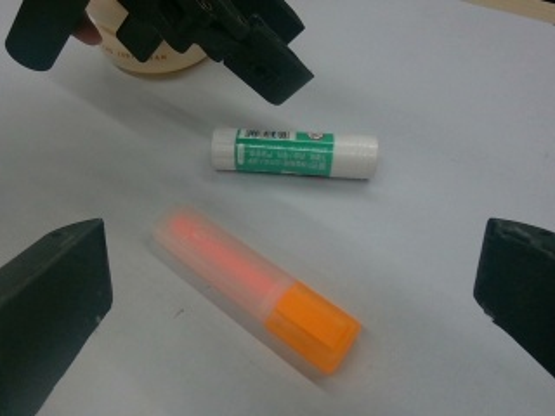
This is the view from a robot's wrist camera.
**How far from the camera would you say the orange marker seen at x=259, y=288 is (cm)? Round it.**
Estimated at 17 centimetres.

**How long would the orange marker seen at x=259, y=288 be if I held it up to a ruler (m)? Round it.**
My estimate is 0.11 metres.

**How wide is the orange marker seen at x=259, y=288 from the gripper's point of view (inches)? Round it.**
roughly 1 inch

